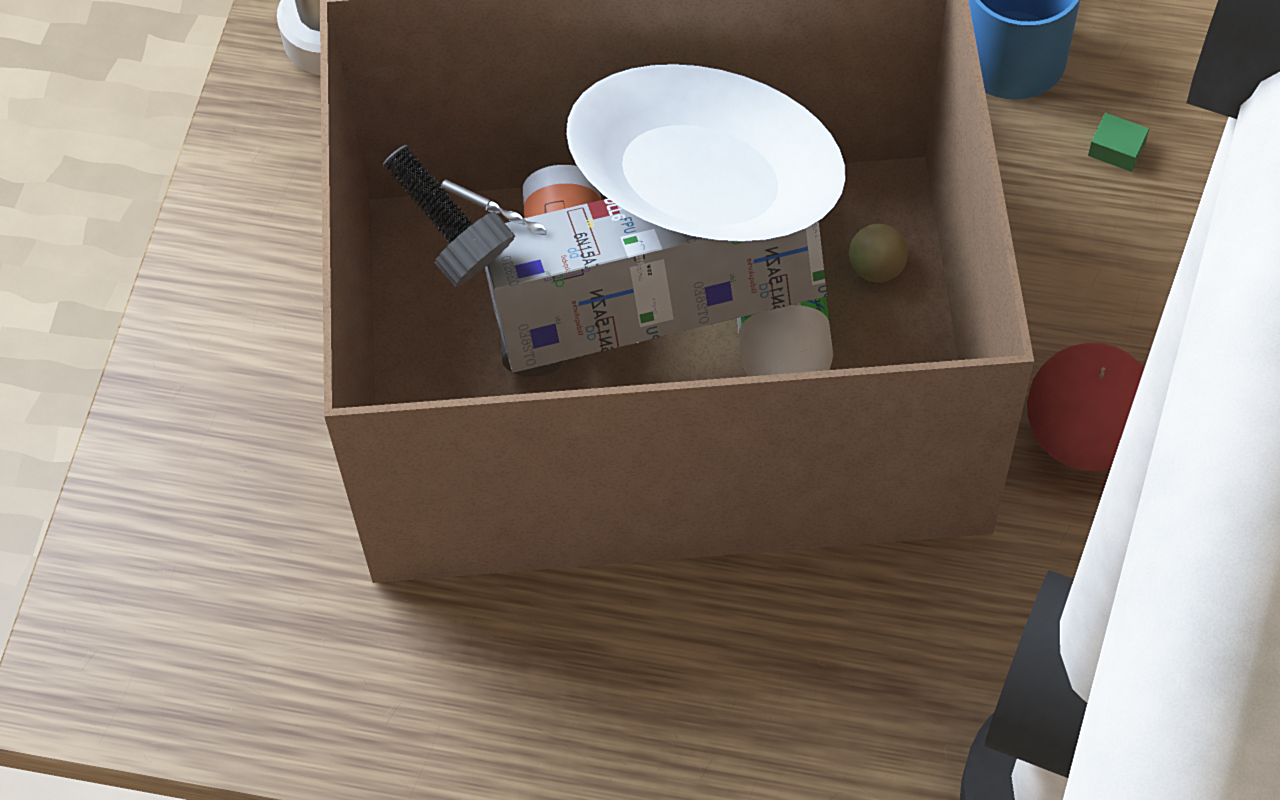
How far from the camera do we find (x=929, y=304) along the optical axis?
63.13 inches

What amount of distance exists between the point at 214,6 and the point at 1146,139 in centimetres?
127.7

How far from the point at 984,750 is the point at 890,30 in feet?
1.537

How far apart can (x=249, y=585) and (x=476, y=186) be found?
1.086 ft

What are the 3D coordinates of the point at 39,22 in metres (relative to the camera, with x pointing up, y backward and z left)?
(0.415, -2.600, 0.661)

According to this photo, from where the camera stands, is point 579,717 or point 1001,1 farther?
point 1001,1

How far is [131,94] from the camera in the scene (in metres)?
2.548

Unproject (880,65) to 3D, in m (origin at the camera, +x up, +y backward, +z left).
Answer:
(0.222, -1.568, -0.160)

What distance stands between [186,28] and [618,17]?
120.1cm

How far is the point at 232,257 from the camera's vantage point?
5.381ft

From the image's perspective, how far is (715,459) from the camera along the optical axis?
4.603ft

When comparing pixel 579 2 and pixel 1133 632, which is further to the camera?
pixel 579 2

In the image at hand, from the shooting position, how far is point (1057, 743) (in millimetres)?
1243

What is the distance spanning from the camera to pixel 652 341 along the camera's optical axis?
62.78 inches

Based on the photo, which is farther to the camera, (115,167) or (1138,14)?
(115,167)

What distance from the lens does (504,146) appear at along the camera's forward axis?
1.615m

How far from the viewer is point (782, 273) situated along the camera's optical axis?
147.0 centimetres
